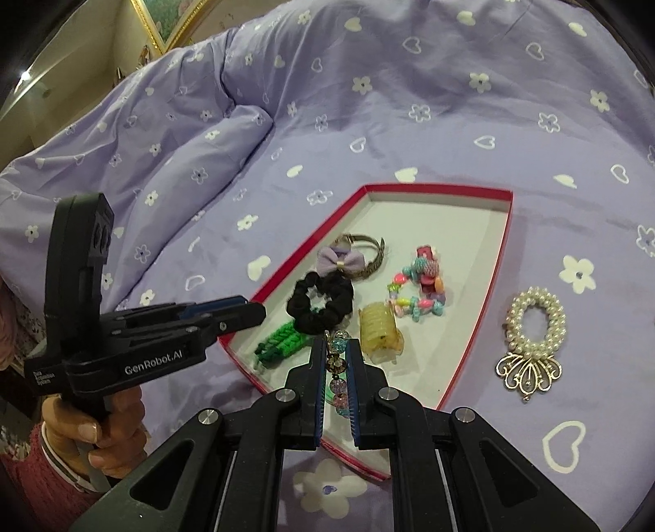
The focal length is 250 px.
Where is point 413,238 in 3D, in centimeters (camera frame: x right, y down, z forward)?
(8.9, -4.7, 26.6)

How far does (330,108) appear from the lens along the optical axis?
1.558 ft

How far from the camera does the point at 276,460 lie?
0.05 metres

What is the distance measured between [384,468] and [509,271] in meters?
0.19

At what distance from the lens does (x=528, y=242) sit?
0.19 metres

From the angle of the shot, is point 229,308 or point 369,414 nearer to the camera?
point 369,414

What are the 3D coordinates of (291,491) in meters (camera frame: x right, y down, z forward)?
(-0.026, 0.131, 0.116)

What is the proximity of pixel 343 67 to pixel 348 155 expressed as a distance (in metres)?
0.22

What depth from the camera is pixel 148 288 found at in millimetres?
435

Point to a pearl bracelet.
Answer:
(533, 323)

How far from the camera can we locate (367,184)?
34.6 cm

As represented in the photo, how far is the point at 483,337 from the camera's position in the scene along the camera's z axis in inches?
6.37

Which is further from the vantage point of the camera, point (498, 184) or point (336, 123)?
point (336, 123)

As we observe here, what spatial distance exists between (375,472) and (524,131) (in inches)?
18.66

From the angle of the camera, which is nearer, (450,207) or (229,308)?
(229,308)

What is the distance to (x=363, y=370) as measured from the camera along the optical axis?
96 millimetres

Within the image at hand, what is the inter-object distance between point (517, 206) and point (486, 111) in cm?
23.0

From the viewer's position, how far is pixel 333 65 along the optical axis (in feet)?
1.33
